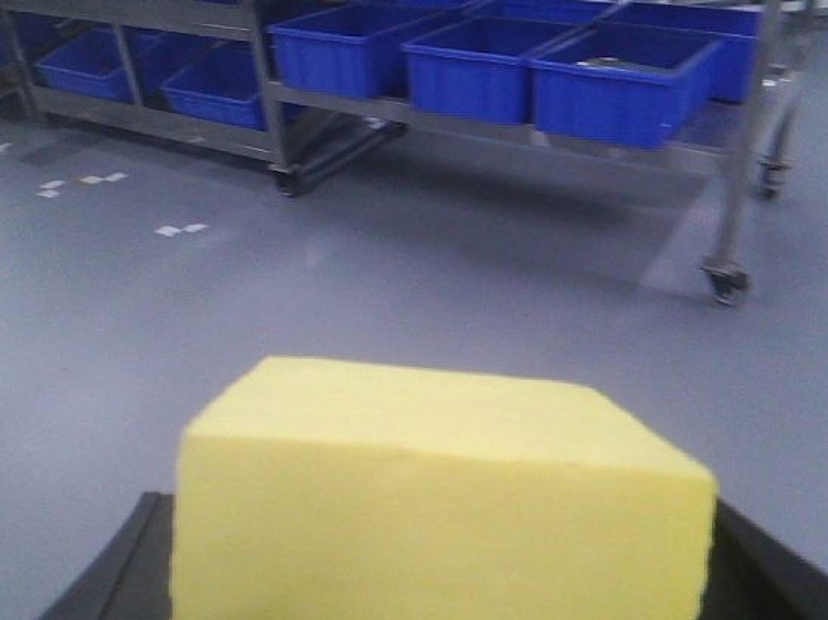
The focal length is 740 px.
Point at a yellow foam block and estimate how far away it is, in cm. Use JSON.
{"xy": [438, 543], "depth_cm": 8.3}
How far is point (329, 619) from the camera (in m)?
0.084
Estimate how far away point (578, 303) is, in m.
1.927
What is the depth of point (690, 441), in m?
1.507
